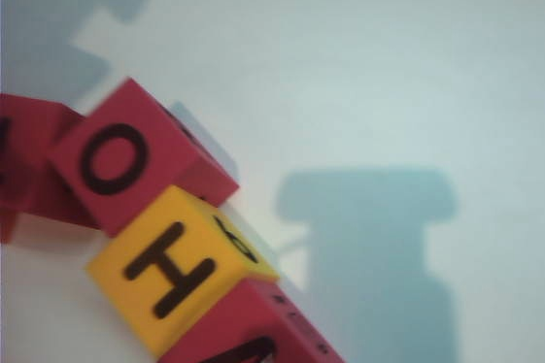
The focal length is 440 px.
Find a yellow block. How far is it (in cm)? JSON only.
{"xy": [182, 254], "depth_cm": 17.4}
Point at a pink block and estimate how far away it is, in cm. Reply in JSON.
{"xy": [33, 123], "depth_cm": 19.6}
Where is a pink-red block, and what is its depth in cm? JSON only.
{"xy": [130, 149], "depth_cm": 18.6}
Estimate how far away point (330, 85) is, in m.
0.231
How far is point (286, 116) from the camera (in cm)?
23.2
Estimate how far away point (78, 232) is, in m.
0.237
